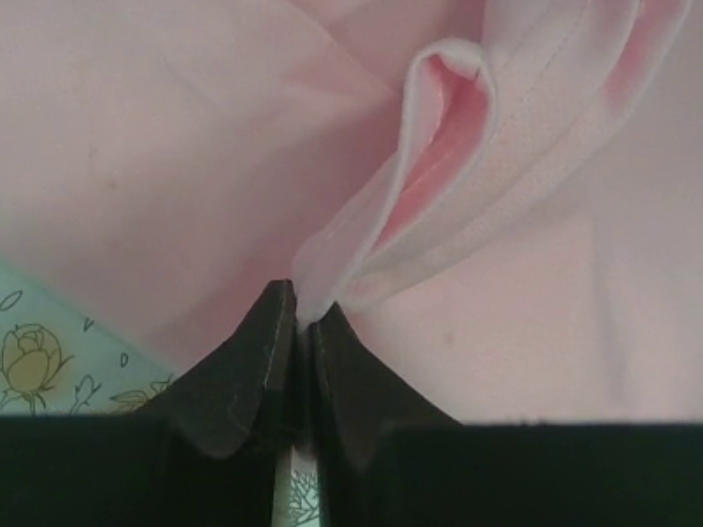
<question>the camera and the spot at pixel (667,259) more than 36 centimeters apart?</question>
<answer>No.</answer>
<question>What's the camera depth reading for the spot at pixel (225,81) (centimetres)?</question>
<answer>17.4 centimeters.</answer>
<question>quick q: the spot at pixel (56,501) under 2 centimeters from the cam?</question>
<answer>No.</answer>
<question>Please report the distance between the lens and the spot at pixel (283,267). Measure in centimetres.</question>
<answer>18.5 centimeters.</answer>
